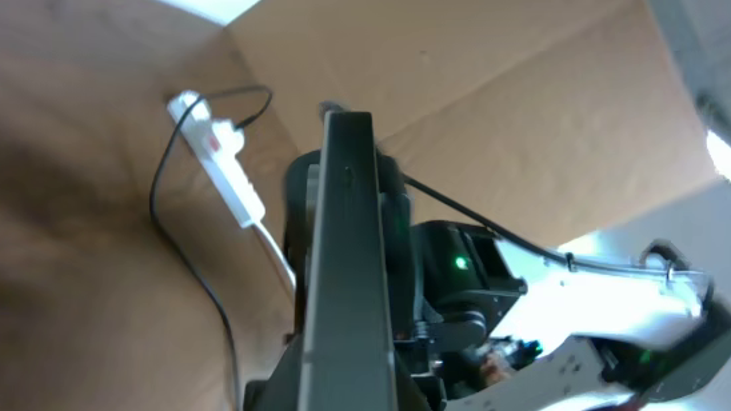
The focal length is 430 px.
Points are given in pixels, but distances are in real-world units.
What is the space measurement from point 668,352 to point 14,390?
47.9cm

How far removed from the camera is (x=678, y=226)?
11.926ft

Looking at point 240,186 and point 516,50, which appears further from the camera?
point 516,50

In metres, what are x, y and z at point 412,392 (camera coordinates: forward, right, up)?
(0.071, 0.008, -0.031)

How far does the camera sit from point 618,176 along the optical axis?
944 mm

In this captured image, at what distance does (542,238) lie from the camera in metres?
0.990

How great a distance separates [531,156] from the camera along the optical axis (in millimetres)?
963

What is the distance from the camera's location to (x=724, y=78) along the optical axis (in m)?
3.136

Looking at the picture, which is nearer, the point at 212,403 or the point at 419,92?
the point at 212,403

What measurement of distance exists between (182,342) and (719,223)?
14.471ft

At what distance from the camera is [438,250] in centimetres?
29.3

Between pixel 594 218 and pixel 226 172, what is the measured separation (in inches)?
31.08

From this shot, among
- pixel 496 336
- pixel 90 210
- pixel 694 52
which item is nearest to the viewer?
pixel 496 336

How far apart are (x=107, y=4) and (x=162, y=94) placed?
13.8cm

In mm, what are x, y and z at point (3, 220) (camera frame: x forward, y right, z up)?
(313, -270, -11)

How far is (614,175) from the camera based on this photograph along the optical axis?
94.5 cm

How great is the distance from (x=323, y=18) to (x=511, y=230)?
2.111 ft

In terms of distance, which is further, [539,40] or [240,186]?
[539,40]

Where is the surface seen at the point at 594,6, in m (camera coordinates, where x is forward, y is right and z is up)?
(0.894, 0.468, 0.409)

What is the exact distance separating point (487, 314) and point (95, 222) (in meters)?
0.351

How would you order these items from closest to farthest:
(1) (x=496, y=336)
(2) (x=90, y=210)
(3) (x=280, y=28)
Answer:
(1) (x=496, y=336) → (2) (x=90, y=210) → (3) (x=280, y=28)

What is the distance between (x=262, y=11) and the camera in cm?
99.8

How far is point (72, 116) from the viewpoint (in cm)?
42.8
